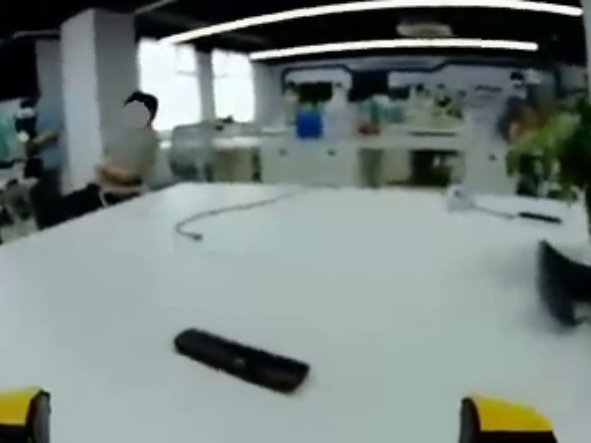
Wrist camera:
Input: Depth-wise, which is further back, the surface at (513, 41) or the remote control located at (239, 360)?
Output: The surface at (513, 41) is farther.
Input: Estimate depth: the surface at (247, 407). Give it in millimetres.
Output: Roughly 305 millimetres.
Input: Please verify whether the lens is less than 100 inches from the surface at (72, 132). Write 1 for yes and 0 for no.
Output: 0
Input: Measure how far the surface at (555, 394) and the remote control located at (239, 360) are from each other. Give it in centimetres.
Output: About 30.7 centimetres apart.
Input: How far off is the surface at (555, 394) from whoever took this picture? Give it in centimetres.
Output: Close to 27.1 centimetres.
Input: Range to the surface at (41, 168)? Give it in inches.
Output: It's 89.7 inches away.
